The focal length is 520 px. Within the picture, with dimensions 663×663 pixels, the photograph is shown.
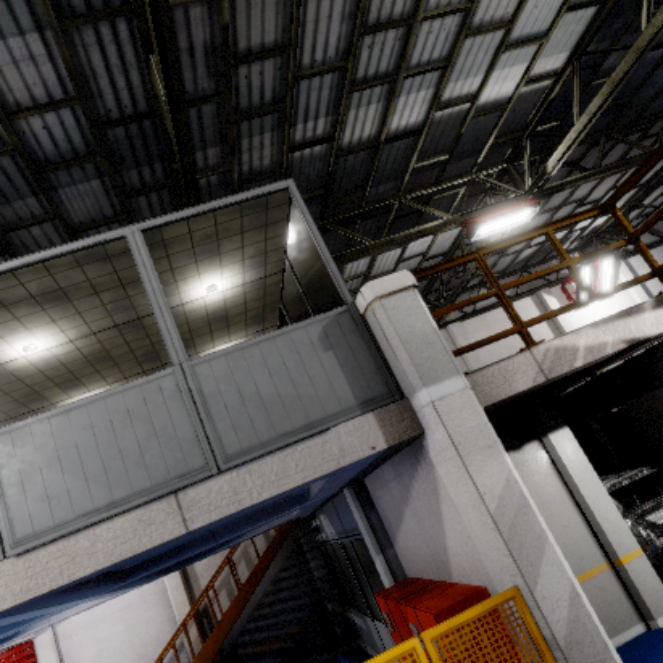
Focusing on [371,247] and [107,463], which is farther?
[371,247]

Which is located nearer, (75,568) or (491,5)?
(75,568)

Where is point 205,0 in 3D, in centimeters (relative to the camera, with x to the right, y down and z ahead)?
(-147, -380, 611)

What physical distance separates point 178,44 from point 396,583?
8.06 meters

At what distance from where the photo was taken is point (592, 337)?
5962 millimetres

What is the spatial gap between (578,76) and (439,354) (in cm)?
770

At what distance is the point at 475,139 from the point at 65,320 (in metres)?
8.84

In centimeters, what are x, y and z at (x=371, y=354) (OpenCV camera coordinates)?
(42, 26, 556)

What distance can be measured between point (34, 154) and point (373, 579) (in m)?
14.2

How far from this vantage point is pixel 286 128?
27.5ft

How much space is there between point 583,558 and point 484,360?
35.8ft

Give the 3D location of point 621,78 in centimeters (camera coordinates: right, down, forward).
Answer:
(486, -424, 934)

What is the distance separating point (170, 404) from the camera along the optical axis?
5.04m

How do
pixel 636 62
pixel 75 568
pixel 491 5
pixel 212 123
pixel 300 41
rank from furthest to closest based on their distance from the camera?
pixel 636 62 > pixel 491 5 > pixel 212 123 > pixel 300 41 > pixel 75 568

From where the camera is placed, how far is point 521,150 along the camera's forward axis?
1258cm

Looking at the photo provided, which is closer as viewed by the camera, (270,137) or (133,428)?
(133,428)

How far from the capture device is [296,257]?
40.4ft

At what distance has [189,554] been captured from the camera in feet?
25.0

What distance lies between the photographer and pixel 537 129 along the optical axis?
11.9 metres

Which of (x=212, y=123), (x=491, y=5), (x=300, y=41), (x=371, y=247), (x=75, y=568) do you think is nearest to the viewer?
(x=75, y=568)

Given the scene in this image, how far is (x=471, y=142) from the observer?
445 inches

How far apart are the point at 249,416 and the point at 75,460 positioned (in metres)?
1.70

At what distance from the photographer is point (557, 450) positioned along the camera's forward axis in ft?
29.5
